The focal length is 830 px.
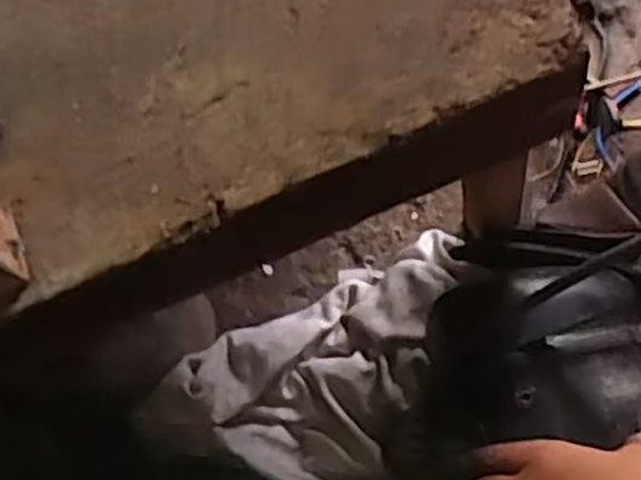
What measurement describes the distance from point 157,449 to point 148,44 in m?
0.359

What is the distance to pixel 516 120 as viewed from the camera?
46.1 centimetres

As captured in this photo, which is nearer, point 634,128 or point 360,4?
point 360,4

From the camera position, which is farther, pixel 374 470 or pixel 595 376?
pixel 374 470

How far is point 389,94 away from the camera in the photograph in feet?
1.412

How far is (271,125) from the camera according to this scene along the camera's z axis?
0.438 m

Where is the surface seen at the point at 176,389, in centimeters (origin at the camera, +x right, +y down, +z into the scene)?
(-11.1, 12.0, 67.5)

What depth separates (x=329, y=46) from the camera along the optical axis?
450 mm

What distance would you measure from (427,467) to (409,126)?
32.7 cm

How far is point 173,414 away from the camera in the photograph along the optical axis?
26.62 inches

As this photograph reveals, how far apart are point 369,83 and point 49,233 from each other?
0.175 metres

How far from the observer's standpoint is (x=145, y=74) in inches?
18.18

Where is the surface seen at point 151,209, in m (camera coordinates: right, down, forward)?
(-0.081, -0.013, 0.433)

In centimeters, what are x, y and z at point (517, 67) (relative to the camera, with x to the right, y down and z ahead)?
(10.1, -8.7, 42.4)

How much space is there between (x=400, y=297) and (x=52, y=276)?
0.314 meters

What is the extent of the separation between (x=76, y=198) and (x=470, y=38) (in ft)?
0.700

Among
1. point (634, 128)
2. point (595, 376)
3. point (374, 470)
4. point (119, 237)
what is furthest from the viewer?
point (634, 128)

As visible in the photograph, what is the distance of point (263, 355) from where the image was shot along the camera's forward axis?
69.6 cm

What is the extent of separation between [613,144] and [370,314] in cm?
27.5

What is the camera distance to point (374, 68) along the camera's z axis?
0.439 metres

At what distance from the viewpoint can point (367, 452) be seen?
2.187ft

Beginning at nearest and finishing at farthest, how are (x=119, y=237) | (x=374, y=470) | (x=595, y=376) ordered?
(x=119, y=237) → (x=595, y=376) → (x=374, y=470)
